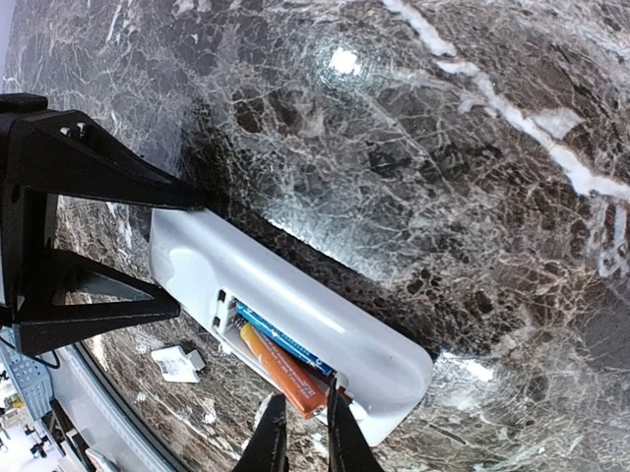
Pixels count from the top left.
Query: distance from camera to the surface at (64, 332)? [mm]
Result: 108 mm
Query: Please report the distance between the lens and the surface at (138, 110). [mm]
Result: 156 mm
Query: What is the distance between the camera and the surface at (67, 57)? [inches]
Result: 7.7 in
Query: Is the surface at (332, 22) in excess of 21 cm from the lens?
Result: No
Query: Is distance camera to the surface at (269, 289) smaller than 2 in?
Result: No
